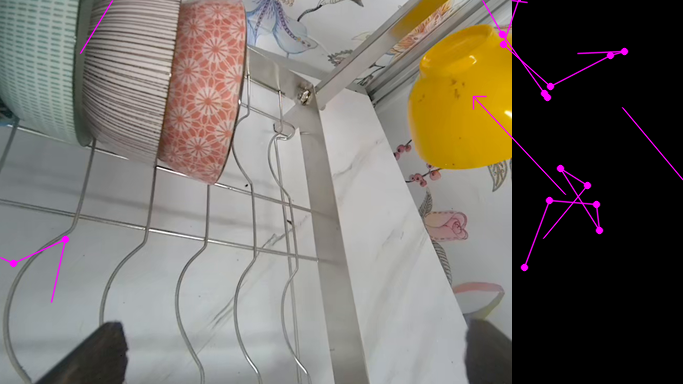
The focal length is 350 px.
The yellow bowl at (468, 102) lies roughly 0.193 meters from the fingertips.
